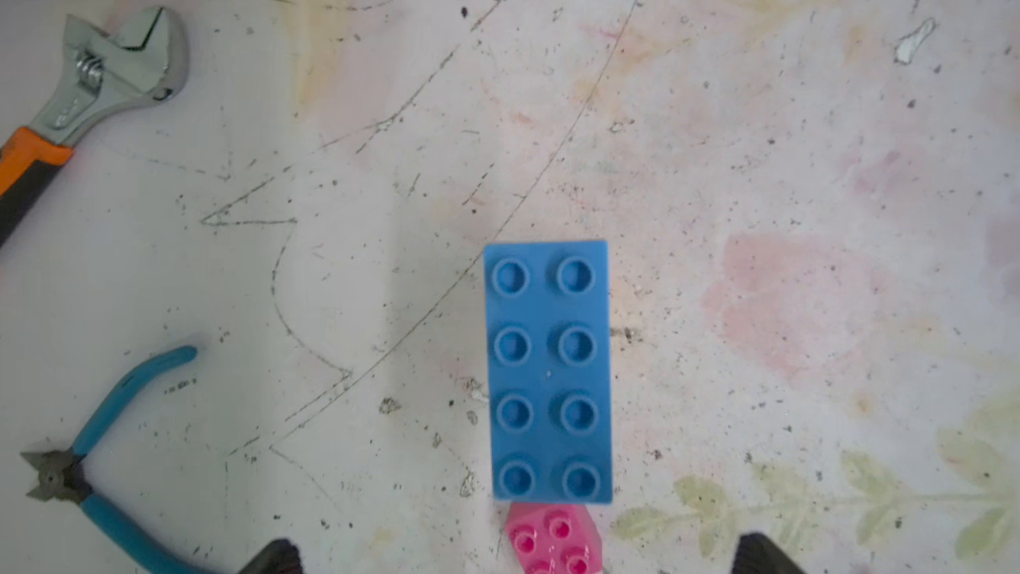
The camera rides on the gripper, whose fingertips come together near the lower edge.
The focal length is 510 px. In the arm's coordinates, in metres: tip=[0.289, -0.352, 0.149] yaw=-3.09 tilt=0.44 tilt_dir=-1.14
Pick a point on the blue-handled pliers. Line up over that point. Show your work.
Blue-handled pliers: at (58, 477)
Spot straight below the gripper: (543, 480)
Offset right in the picture ≈ -0.259 m
Offset up in the picture ≈ -0.055 m
Picture right, in the arm's axes = (cos(yaw), sin(yaw)) = (cos(-3.09), sin(-3.09)) = (-0.999, -0.052)
Picture up, in the arm's axes = (-sin(yaw), cos(yaw)) = (0.052, -0.999)
Move = offset right × picture right + offset up × picture up = -0.259 × (-0.999, -0.052) + (-0.055) × (0.052, -0.999) = (0.256, 0.068) m
New position = tip + move = (0.289, -0.352) + (0.256, 0.068) = (0.545, -0.284) m
Distance to move = √(0.256² + 0.068²) = 0.265 m
Lined up before moving (within 0.02 m)? 0.265 ≥ 0.02, so no
